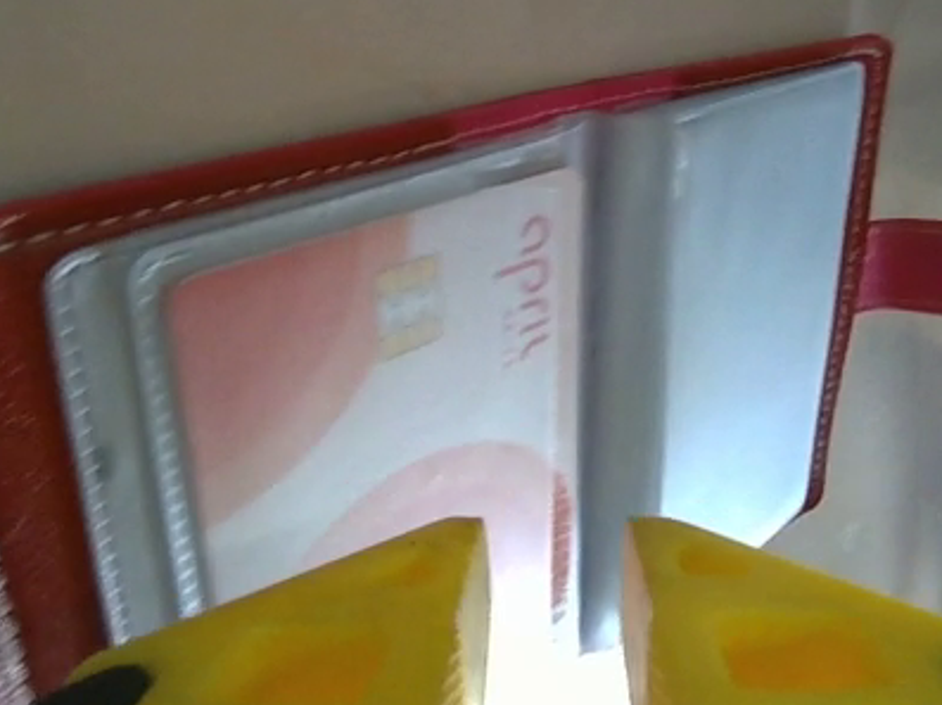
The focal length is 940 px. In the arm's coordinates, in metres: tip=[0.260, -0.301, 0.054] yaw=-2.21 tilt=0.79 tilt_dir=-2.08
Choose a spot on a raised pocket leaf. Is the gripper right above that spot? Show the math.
Raised pocket leaf: at (610, 361)
Spot straight below the gripper: (407, 462)
Gap right in the picture ≈ 0.037 m
Gap up in the picture ≈ -0.001 m
Picture right, in the arm's axes = (cos(yaw), sin(yaw)) = (cos(-2.21), sin(-2.21)) = (-0.597, -0.803)
Picture up, in the arm's axes = (-sin(yaw), cos(yaw)) = (0.803, -0.597)
Move = gap right · picture right + gap up · picture up = 0.037 · (-0.597, -0.803) + (-0.001) · (0.803, -0.597) = (-0.023, -0.029) m
New position = tip + move = (0.260, -0.301) + (-0.023, -0.029) = (0.237, -0.330) m
Distance to move = √((-0.023)² + (-0.029)²) = 0.037 m
Lined up (within 0.02 m)? 0.037 ≥ 0.02, so no
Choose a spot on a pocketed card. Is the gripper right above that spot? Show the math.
Pocketed card: at (376, 385)
Spot straight below the gripper: (407, 462)
Gap right in the picture ≈ -0.003 m
Gap up in the picture ≈ 0.012 m
Picture right, in the arm's axes = (cos(yaw), sin(yaw)) = (cos(-2.21), sin(-2.21)) = (-0.597, -0.803)
Picture up, in the arm's axes = (-sin(yaw), cos(yaw)) = (0.803, -0.597)
Move = gap right · picture right + gap up · picture up = -0.003 · (-0.597, -0.803) + 0.012 · (0.803, -0.597) = (0.011, -0.005) m
New position = tip + move = (0.260, -0.301) + (0.011, -0.005) = (0.271, -0.306) m
Distance to move = √(0.011² + (-0.005)²) = 0.012 m
Lined up (within 0.02 m)? 0.012 < 0.02, so yes
